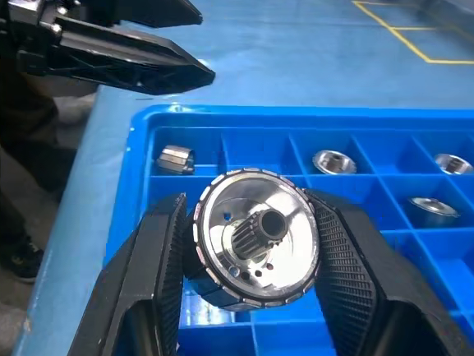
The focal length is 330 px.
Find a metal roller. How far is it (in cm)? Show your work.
Pixel: (252, 238)
Edges: (251, 168), (251, 308)
Size in pixels = 308 - 168 = 140 px
Actual size ≈ 3.8 cm
Distance = focal length * actual size / size in pixels = 330 * 3.8 / 140 = 9.0 cm
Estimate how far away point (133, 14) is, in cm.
17.6
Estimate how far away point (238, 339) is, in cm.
15.9
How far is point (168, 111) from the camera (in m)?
0.244
